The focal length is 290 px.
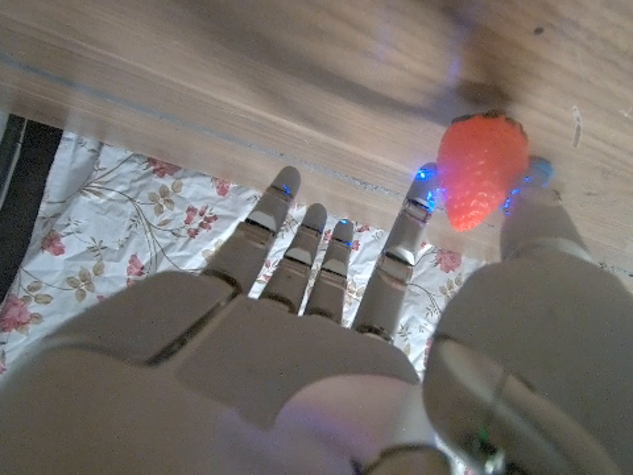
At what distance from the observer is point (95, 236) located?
1.763ft

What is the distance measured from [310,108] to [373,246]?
1.378 feet

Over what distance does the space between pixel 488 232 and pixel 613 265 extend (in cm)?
16.7

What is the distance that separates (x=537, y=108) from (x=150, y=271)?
0.575 metres

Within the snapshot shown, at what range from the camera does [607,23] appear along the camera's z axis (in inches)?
3.16

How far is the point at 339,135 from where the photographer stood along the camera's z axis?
21.4 cm

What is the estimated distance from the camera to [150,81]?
22.8 centimetres

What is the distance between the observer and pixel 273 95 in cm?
19.0

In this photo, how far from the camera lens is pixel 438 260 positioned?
0.595 m

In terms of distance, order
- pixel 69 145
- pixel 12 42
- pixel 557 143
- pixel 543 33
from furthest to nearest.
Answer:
pixel 69 145 → pixel 12 42 → pixel 557 143 → pixel 543 33

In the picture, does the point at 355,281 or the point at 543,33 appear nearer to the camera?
the point at 543,33

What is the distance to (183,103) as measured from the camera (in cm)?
24.9

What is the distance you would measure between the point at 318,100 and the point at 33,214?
0.575 m

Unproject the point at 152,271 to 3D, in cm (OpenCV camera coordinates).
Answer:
(-27.6, 5.5, 54.3)

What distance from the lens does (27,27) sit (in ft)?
0.679

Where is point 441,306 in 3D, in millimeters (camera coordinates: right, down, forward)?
(261, 134, 582)

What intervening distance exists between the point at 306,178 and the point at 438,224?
0.657ft

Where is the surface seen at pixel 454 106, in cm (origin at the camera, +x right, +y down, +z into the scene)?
(6.9, -6.0, 14.1)

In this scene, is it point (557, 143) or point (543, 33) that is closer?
point (543, 33)

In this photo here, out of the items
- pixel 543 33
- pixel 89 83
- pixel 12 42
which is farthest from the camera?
pixel 89 83

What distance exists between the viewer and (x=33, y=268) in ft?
1.729

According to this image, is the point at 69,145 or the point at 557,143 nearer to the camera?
the point at 557,143

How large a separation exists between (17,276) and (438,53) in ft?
2.197
